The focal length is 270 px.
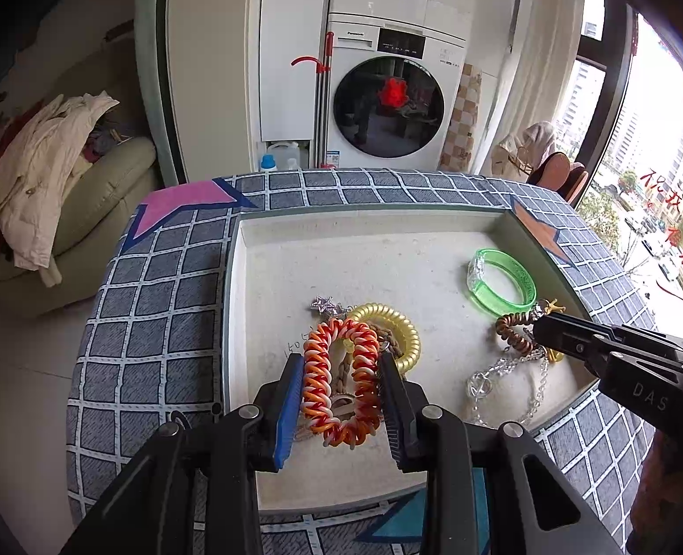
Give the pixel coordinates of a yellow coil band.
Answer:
(399, 329)

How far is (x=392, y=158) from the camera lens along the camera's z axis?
1176 mm

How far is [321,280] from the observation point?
212mm

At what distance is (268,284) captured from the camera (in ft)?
0.674

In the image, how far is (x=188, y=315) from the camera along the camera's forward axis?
0.184 metres

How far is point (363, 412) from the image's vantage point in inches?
3.80

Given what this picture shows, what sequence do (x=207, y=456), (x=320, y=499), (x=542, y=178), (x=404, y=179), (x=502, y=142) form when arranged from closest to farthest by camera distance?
(x=207, y=456)
(x=320, y=499)
(x=404, y=179)
(x=542, y=178)
(x=502, y=142)

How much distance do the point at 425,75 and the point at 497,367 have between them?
1190 millimetres

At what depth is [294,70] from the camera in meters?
0.851

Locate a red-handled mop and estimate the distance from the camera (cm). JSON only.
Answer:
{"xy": [323, 101], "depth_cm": 80.8}

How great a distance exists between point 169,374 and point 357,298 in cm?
14.9

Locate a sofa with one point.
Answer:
[97,197]

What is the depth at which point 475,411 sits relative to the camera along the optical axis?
0.482 ft

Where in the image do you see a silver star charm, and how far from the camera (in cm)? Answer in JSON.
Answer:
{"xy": [323, 305], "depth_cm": 19.2}

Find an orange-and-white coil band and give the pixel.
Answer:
(340, 381)

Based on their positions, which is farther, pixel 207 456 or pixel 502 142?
pixel 502 142

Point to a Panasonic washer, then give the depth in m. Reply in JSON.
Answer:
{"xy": [391, 92], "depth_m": 0.929}

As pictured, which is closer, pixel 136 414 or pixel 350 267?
pixel 136 414

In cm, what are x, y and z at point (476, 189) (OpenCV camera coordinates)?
(20.5, -13.6, 36.1)

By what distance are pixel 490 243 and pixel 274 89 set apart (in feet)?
3.521

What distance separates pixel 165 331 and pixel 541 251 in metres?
0.354

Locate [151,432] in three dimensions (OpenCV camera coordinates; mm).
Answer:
(-125, 99, 122)

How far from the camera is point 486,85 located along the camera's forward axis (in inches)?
39.31
